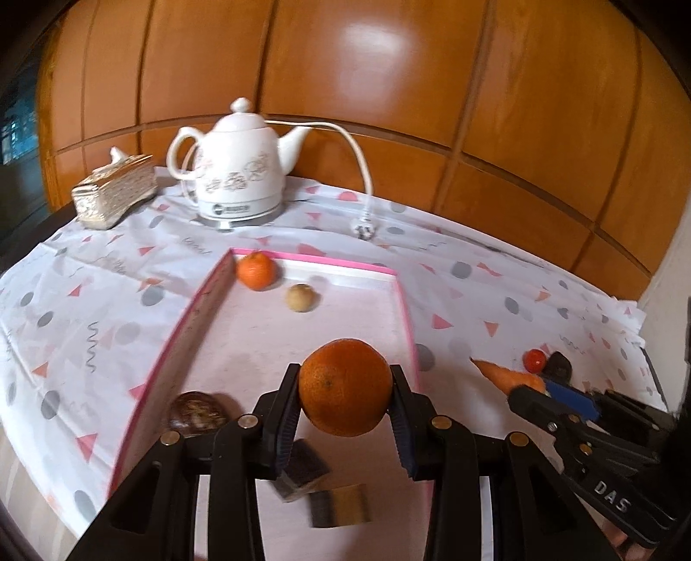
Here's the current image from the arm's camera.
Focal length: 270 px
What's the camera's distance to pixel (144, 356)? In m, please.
Depth: 0.183m.
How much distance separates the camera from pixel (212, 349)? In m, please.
Around 0.201m.
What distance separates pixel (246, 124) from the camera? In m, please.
I'd estimate 0.299m.
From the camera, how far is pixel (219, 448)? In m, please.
0.062m.
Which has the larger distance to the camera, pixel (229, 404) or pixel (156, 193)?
Pixel (156, 193) lies farther out.
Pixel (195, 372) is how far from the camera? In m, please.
Somewhere near 0.182m.
